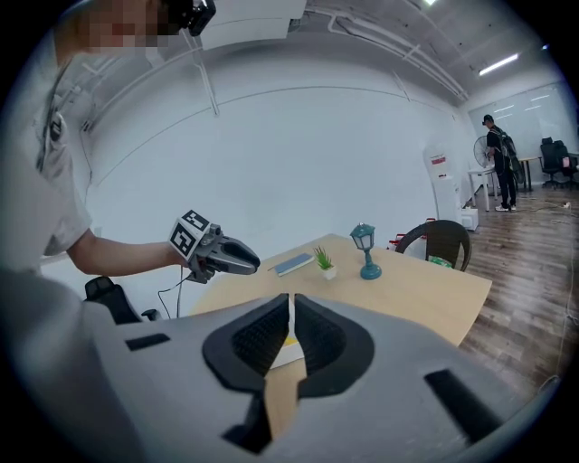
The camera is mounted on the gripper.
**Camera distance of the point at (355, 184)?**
113.5 cm, roughly.

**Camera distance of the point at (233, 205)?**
97.8 cm, roughly.

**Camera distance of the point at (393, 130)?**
120.3 cm, roughly.

